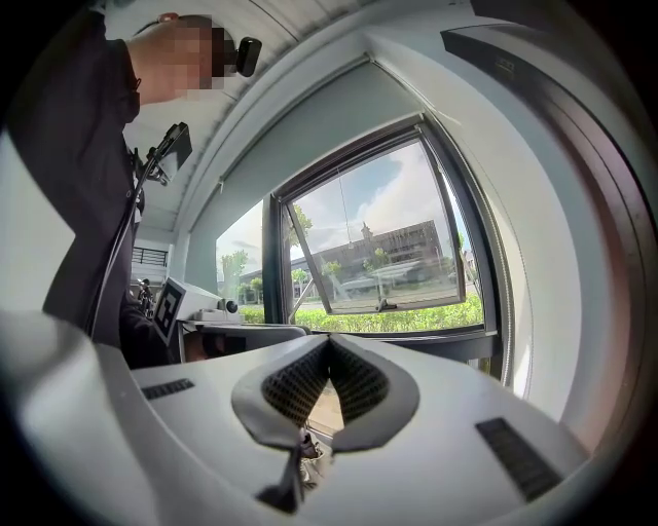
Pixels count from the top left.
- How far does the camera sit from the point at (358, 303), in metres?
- Somewhere near 0.88 m.
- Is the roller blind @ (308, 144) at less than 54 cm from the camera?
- No
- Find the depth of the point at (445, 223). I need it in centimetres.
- 59 cm, roughly.
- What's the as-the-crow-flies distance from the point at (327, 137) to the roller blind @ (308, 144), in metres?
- It comes to 0.12 m.
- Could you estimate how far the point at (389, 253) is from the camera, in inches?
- The depth is 30 in.
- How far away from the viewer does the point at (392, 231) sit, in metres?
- Close to 0.74 m.
